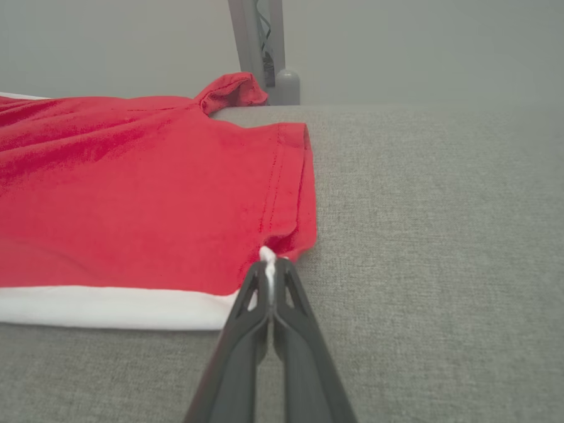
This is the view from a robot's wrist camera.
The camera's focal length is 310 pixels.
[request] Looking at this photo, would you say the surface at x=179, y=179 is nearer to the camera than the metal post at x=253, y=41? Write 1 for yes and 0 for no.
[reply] 1
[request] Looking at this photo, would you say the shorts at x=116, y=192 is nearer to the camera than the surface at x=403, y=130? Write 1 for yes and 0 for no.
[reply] 1
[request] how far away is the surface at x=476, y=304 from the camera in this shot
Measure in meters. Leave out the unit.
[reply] 0.126
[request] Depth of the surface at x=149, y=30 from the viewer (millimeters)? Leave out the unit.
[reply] 454
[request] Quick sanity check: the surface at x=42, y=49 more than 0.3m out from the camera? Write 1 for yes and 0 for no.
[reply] 1
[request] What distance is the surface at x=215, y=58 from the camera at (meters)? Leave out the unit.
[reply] 0.479
